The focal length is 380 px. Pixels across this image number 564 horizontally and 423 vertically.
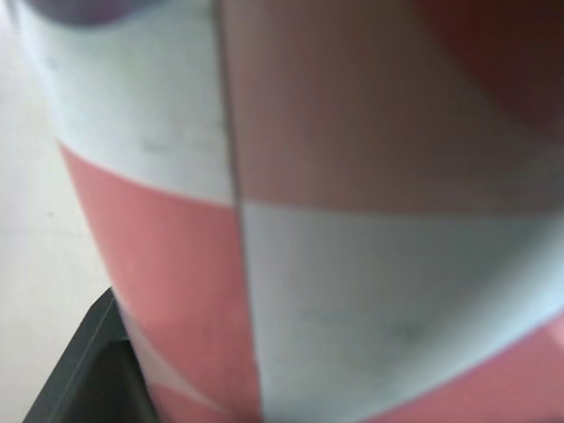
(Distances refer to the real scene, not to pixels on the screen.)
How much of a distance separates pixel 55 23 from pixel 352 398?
0.273ft

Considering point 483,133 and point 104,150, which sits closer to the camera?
point 483,133

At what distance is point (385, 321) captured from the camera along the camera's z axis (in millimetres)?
53

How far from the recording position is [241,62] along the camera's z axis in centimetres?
4.8

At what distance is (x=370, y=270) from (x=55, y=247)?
10.0 cm

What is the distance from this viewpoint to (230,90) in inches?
1.94

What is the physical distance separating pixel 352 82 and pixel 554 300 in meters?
0.043

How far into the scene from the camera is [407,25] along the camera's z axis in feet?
0.144

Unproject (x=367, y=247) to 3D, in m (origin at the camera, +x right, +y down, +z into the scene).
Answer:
(0.012, 0.005, 0.051)

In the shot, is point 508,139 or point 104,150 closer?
point 508,139

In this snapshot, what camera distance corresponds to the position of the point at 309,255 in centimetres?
5.2

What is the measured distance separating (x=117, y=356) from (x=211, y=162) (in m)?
0.039

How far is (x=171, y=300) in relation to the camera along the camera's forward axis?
6.1 centimetres

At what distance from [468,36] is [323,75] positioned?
0.059ft

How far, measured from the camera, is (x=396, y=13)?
44 millimetres

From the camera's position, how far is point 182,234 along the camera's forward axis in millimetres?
58

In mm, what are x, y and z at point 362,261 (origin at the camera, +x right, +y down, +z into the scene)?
(11, 7, 51)

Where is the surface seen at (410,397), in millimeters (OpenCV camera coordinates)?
(19, 28, 55)

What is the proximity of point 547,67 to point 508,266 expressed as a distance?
0.026 metres

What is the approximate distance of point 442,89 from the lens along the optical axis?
0.046 metres
